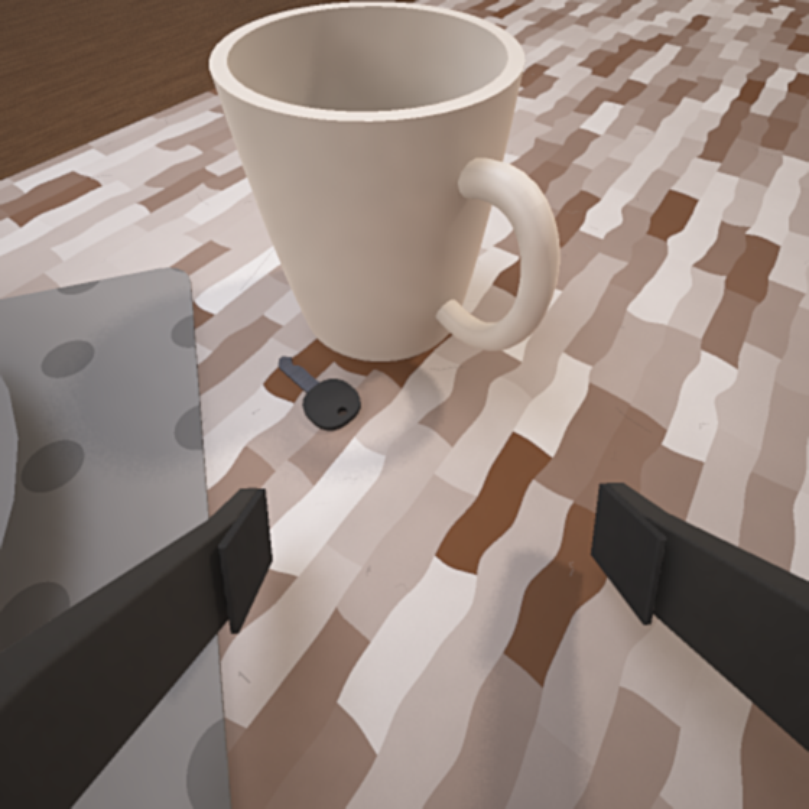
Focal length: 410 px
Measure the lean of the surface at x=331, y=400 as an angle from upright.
89 degrees

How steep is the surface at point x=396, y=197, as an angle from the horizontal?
88 degrees

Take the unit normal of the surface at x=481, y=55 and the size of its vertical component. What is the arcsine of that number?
1 degree

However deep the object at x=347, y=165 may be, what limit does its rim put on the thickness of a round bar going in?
7.8 cm

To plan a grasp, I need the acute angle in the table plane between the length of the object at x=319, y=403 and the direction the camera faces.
47 degrees

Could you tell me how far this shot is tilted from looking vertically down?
33 degrees

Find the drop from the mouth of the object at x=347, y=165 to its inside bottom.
8.6 cm

